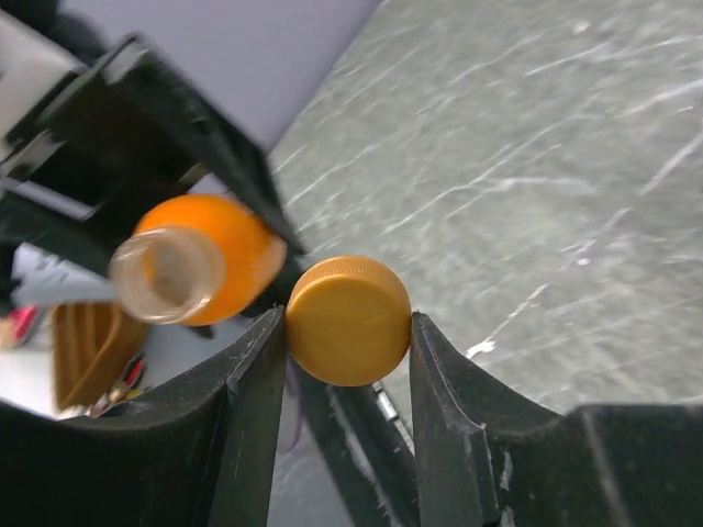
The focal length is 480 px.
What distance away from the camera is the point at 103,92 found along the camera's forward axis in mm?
214

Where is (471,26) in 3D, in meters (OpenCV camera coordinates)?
(0.154, -0.302, 0.599)

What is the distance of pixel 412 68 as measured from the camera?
650mm

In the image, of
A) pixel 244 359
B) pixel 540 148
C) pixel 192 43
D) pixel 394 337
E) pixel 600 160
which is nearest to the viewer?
pixel 244 359

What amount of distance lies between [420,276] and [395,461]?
210 mm

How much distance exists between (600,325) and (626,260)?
63 millimetres

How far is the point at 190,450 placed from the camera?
6.3cm

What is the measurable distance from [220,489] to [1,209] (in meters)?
0.212

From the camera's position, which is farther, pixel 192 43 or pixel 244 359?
pixel 192 43

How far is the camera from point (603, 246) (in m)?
0.434

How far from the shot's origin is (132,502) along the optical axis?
0.056m

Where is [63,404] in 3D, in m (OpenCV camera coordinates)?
(-0.589, 0.289, 0.989)

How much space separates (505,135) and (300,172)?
0.343 meters

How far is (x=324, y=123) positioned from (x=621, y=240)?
47.8 centimetres

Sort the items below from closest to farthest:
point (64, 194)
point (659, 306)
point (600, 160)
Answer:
point (64, 194) < point (659, 306) < point (600, 160)

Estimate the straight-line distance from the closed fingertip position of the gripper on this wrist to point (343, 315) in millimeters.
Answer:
8

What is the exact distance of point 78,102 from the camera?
0.697 feet

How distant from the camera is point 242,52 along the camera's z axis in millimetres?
711

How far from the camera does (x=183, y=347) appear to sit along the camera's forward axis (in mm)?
852

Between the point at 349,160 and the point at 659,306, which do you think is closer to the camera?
the point at 659,306

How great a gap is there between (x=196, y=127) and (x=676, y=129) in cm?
41.5

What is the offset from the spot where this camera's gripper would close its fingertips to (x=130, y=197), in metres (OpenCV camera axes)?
(-0.112, -0.052, 0.096)

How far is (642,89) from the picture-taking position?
17.47 inches

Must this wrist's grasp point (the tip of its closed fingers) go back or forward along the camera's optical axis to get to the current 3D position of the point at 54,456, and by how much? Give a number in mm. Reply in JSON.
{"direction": "back", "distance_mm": 107}

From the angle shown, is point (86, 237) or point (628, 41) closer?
point (86, 237)

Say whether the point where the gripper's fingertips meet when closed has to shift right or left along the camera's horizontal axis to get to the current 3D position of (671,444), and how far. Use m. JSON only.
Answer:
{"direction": "right", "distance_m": 0.022}

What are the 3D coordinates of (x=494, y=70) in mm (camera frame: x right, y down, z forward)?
(172, -230, 561)
